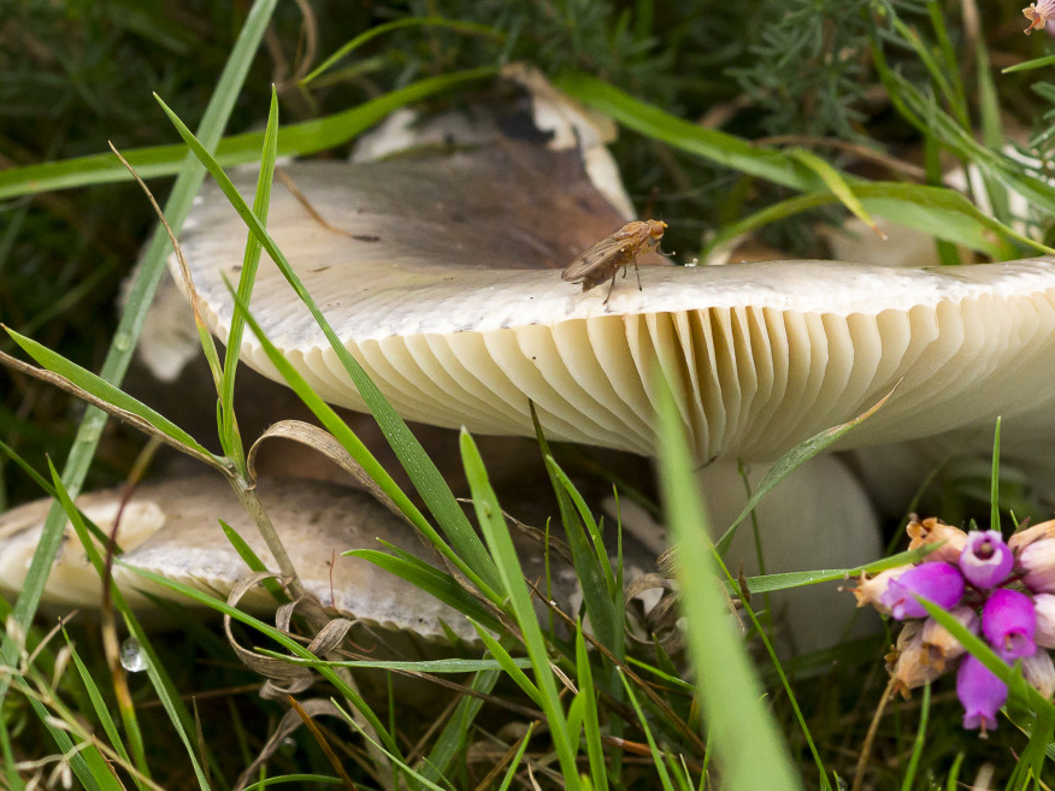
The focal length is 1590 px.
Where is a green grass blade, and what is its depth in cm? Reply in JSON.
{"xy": [366, 389], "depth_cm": 12.9}
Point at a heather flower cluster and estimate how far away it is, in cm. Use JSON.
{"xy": [992, 607], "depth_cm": 12.2}
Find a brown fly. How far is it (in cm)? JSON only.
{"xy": [614, 254], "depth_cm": 12.7}
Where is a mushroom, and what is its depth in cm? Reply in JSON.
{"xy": [715, 341], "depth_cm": 13.4}
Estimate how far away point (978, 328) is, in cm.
12.9
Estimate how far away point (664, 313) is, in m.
0.127
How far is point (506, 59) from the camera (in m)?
0.190
